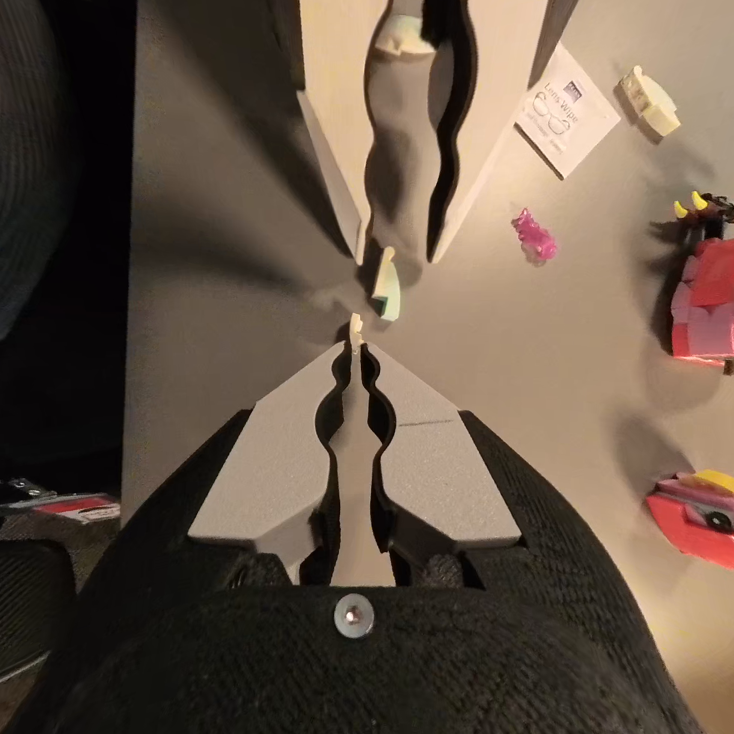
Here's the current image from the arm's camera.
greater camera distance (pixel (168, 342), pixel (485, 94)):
Pixel (168, 342).
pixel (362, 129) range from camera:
0.116 m.
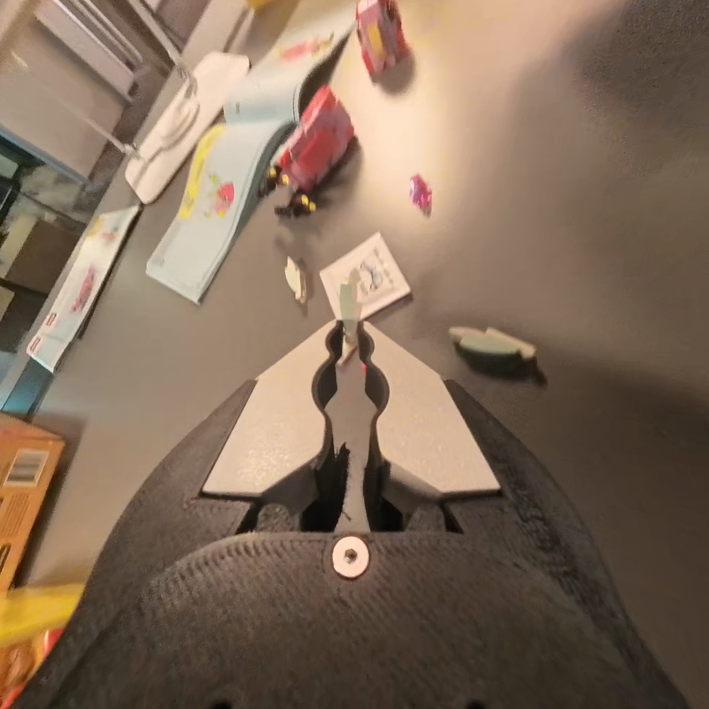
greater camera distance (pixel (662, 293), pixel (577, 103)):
Pixel (577, 103).
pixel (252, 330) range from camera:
0.232 m.
